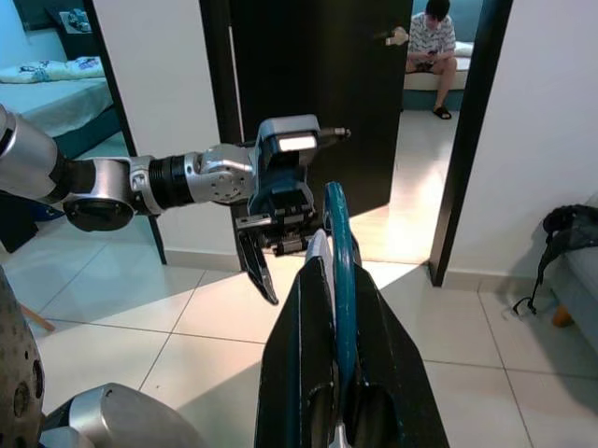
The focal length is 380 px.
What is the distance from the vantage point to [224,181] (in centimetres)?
39.4

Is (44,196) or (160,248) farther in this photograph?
(160,248)

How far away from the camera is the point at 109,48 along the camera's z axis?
43.36 inches

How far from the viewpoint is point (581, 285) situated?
1011mm

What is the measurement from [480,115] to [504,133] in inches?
3.32

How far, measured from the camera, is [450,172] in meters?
1.205

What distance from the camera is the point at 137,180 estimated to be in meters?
0.398

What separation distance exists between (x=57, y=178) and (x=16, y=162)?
4.1cm

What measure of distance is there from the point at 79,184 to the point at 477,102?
1.028 meters

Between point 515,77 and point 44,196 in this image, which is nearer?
point 44,196

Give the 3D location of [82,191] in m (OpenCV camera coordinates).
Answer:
(-0.212, -0.028, 0.372)

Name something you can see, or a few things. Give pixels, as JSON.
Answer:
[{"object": "person", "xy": [432, 38]}, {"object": "hanger", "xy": [338, 243]}]

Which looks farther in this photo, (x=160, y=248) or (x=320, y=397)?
(x=160, y=248)

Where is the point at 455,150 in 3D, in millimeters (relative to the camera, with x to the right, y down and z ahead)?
(497, -218, 1183)

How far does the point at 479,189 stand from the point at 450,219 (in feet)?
0.408

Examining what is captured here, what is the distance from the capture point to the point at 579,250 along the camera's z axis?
1.030m

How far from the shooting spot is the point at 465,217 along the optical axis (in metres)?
1.184

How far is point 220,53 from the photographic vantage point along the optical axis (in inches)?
42.76
